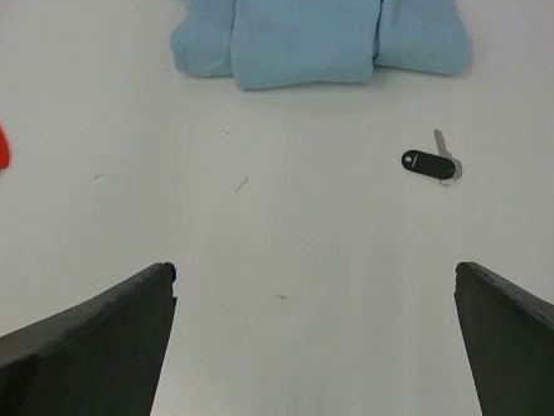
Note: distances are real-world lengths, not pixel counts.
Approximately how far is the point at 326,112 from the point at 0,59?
351mm

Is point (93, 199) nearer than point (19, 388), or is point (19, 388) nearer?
point (19, 388)

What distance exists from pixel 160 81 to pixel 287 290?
0.26m

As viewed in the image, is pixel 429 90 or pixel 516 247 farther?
pixel 429 90

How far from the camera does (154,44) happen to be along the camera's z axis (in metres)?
0.53

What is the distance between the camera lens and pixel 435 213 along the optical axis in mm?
413

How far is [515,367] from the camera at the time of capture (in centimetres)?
10.0

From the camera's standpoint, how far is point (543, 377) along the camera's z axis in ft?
0.29

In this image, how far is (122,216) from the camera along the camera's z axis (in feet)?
1.46

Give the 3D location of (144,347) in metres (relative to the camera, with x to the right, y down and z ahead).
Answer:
(-0.033, 0.035, 0.125)

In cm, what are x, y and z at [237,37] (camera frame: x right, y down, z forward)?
(-3.6, -15.9, 46.7)

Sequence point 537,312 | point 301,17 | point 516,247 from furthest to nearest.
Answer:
point 301,17 → point 516,247 → point 537,312

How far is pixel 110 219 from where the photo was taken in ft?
1.46

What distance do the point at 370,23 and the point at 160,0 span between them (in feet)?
0.82

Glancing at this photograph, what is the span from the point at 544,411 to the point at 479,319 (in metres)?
0.04

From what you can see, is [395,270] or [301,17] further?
[301,17]

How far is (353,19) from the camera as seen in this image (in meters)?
0.45

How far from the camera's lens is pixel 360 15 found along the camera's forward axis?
0.45 metres

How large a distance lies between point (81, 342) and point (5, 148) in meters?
0.46

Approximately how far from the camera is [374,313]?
1.259ft

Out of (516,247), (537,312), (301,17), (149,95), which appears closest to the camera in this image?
(537,312)

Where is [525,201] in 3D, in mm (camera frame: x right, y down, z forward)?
(216, -6, 409)

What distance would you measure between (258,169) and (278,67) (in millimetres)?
97
